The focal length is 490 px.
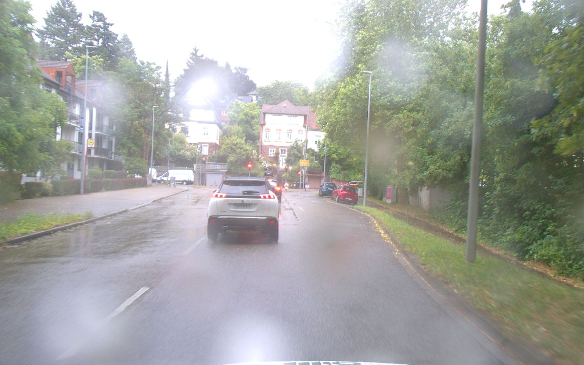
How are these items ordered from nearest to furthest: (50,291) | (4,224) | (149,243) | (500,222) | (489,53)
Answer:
(50,291) < (489,53) < (149,243) < (4,224) < (500,222)

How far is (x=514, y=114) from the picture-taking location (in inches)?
833

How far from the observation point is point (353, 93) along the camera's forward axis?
111ft

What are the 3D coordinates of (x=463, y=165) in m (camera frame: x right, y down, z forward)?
(10.13, -0.83, 29.83)

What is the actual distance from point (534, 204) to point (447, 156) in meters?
8.79

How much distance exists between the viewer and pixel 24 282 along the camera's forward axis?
696 centimetres

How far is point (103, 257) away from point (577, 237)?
16055mm

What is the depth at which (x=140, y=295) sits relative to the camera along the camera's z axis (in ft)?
20.8

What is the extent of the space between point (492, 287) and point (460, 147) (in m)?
25.1

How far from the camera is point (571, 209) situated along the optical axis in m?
18.7

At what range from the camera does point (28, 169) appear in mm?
21022

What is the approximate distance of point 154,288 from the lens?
6.73 meters

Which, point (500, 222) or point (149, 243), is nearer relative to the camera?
point (149, 243)

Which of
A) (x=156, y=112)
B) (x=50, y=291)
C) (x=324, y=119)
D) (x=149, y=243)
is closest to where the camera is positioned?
(x=50, y=291)

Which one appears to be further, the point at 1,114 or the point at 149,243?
the point at 1,114

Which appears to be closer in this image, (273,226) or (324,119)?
(273,226)

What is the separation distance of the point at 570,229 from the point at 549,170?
608 cm

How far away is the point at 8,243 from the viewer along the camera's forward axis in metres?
10.1

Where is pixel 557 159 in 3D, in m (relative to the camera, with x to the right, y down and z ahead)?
(12.28, -0.89, 23.16)

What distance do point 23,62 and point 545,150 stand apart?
22378 mm

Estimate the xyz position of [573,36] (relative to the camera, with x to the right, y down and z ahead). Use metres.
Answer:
(3.94, -1.93, 6.99)

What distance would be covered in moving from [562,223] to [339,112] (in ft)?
68.3

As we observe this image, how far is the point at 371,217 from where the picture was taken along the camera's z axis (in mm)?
22712
